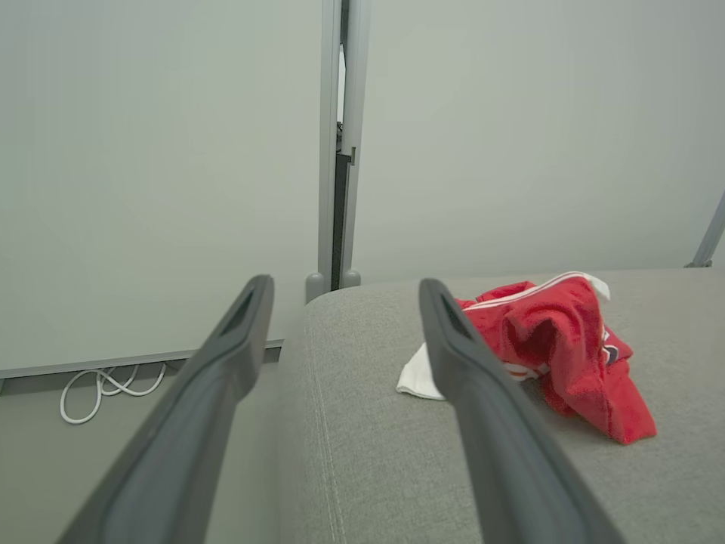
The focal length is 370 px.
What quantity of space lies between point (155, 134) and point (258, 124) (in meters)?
0.17

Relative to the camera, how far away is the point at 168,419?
63mm

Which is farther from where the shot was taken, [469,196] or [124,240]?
[469,196]

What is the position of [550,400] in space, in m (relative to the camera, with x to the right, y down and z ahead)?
(0.151, 0.103, 0.299)

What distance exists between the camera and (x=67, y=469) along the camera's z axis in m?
0.59

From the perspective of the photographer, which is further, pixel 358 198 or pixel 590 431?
pixel 358 198

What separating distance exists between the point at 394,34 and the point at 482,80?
18.9cm

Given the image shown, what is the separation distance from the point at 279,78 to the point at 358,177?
219 mm

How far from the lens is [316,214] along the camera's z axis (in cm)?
72.1

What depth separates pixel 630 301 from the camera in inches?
18.88

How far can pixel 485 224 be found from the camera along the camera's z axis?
2.736 ft

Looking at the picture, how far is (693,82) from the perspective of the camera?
2.624 feet

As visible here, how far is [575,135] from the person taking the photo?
787mm

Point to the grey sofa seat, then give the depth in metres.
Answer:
[698,454], 0.269 metres

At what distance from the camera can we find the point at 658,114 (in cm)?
81.5

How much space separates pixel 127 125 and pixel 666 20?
103.1 cm

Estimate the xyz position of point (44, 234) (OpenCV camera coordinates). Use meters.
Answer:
(-0.540, -0.064, 0.593)

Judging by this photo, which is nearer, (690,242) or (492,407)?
(492,407)
